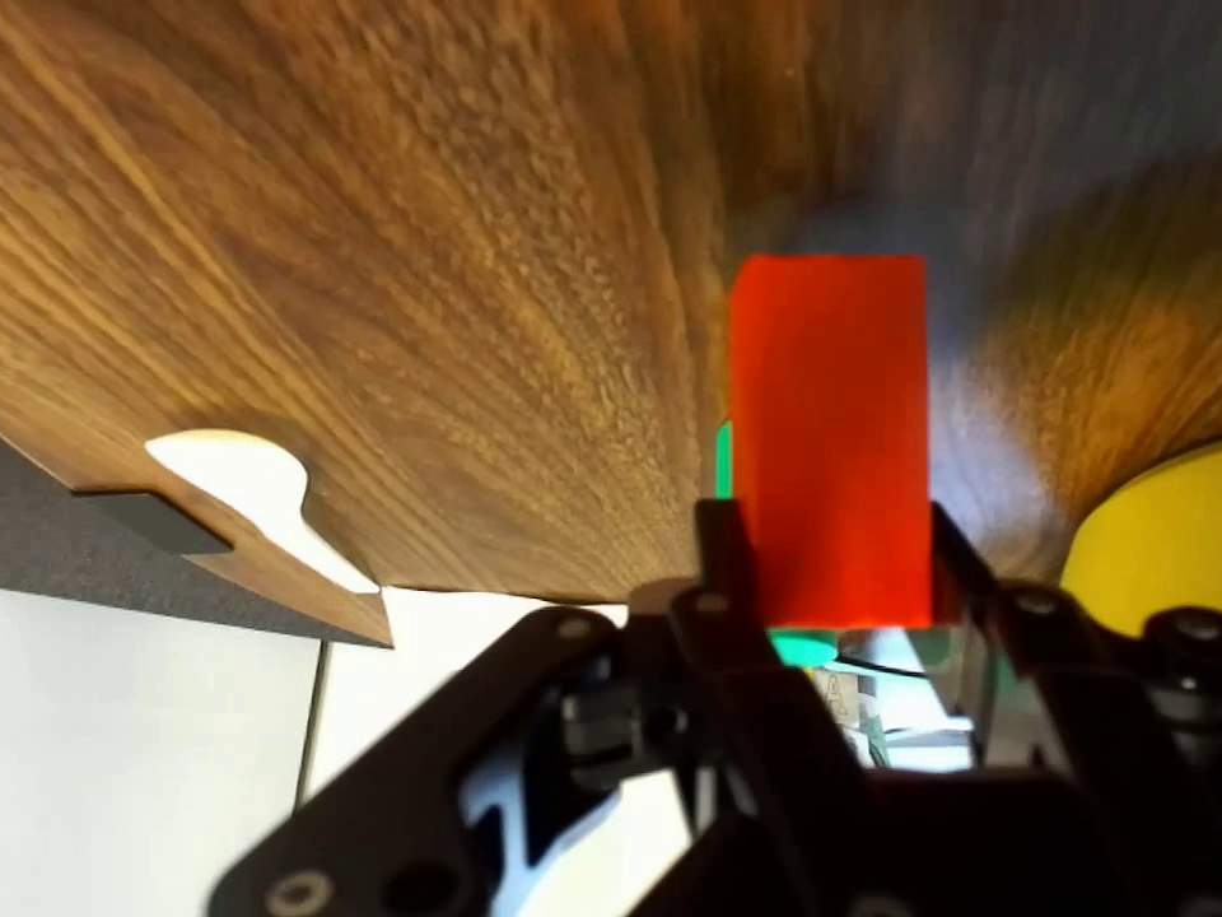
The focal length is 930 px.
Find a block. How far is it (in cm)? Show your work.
Pixel: (833, 420)
Endpoints: (818, 256), (843, 631)
Span in the image = sqrt((843 - 818)^2 + (631 - 256)^2) = 376 px
Actual span: about 6.1 cm
Distance = focal length * actual span / span in the image = 930 * 6.1 / 376 = 15.1 cm
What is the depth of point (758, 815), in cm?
8.2
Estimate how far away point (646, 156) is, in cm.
16.1
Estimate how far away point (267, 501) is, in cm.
27.4
